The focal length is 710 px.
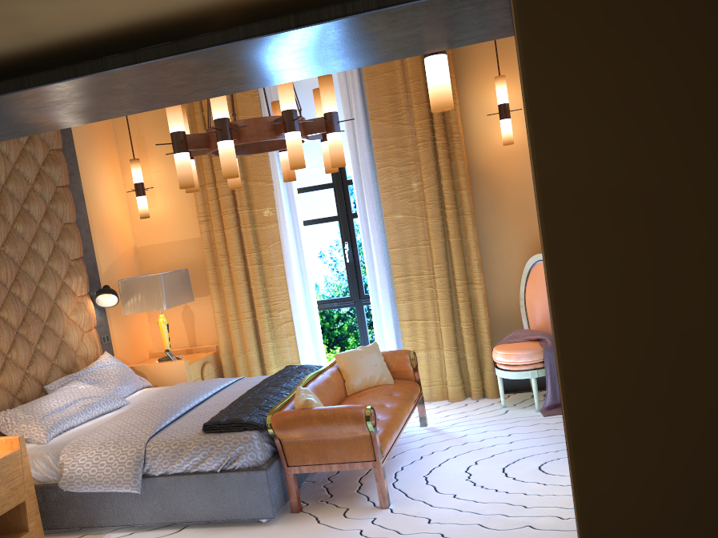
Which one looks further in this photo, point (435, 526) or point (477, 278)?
point (477, 278)

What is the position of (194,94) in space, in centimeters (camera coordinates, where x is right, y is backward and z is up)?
(-54, -237, 58)

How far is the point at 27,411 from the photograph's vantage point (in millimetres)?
4692

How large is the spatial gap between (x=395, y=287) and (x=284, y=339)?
1.11m

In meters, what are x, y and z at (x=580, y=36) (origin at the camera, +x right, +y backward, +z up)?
(0.35, -1.12, 0.36)

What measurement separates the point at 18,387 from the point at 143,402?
884 mm

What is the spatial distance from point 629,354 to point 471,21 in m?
1.17

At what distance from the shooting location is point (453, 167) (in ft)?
19.0

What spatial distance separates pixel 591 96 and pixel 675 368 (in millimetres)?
456

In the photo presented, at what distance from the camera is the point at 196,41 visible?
186 cm

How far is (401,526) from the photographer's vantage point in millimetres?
3674

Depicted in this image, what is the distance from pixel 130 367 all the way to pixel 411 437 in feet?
8.32

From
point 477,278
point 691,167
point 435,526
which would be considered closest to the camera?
point 691,167

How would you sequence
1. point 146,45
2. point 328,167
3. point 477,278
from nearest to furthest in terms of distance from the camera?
point 146,45, point 328,167, point 477,278

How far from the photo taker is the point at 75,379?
5346 mm

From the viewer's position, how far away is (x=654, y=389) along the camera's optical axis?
3.75 feet

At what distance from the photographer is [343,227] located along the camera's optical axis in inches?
254

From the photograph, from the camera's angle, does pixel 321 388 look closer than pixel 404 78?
Yes

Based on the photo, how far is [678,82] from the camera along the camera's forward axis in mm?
1092

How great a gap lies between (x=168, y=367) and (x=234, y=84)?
410 centimetres

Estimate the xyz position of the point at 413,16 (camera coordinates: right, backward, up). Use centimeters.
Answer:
(14, -183, 64)

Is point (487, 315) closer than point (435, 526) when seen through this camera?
No

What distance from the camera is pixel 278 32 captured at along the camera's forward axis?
1.80 metres
